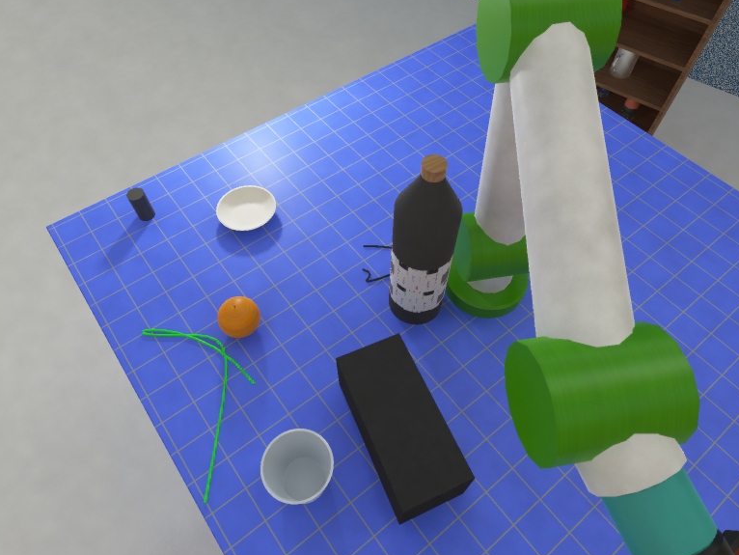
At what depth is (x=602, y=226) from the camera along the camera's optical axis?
430mm

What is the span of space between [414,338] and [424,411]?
0.178 meters

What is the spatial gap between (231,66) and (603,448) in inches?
106.89

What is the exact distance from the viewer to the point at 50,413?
1639mm

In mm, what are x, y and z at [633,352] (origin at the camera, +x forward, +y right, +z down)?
(392, 203, 58)

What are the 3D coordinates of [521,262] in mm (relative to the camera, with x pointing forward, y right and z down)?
(734, 219, -22)

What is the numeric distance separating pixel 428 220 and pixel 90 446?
1.461 meters

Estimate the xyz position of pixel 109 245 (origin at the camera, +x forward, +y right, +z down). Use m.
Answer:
(0.914, -0.462, -0.057)

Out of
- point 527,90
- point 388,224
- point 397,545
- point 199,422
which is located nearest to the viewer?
point 527,90

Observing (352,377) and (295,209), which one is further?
(295,209)

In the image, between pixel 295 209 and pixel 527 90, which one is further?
pixel 295 209

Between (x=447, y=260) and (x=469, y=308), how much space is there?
152mm

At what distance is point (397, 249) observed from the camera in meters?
0.689

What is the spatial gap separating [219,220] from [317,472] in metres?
0.471

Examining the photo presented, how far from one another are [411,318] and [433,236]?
0.209 m

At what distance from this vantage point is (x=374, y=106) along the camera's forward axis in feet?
3.683

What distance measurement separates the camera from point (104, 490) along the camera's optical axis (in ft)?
4.956

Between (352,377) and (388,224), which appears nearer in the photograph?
(352,377)

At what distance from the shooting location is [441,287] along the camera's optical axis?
2.470 ft

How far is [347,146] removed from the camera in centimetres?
105.4

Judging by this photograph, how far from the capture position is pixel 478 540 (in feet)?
2.145

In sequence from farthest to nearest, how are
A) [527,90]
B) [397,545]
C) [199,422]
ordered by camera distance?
[199,422], [397,545], [527,90]

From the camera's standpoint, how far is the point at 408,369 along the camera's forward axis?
68.1cm
